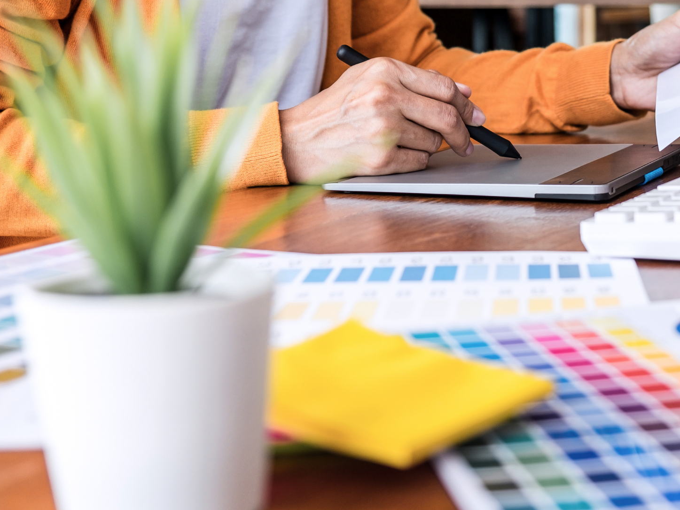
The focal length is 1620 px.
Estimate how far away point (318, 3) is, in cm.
143.4
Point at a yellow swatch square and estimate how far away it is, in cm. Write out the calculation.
Pixel: (388, 396)
Endpoints: (273, 389), (550, 392)
Size in pixels = √((550 − 273)² + (392 − 389)²) = 277 px
Physical size ≈ 10.8 cm
Depth = focal length × physical size / size in pixels = 1620 × 10.8 / 277 = 63.2 cm
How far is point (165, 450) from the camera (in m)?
0.578
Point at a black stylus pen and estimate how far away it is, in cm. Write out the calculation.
Pixel: (475, 132)
Endpoints: (340, 48), (520, 158)
Size in pixels = √((520 − 340)² + (158 − 48)²) = 211 px
Physical size ≈ 15.1 cm
Depth = focal length × physical size / size in pixels = 1620 × 15.1 / 211 = 115.9 cm
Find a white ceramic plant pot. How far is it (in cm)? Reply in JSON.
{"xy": [152, 408], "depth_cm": 57.6}
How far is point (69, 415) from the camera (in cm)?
58.0
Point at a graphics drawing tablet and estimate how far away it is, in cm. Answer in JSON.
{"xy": [533, 171], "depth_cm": 108.1}
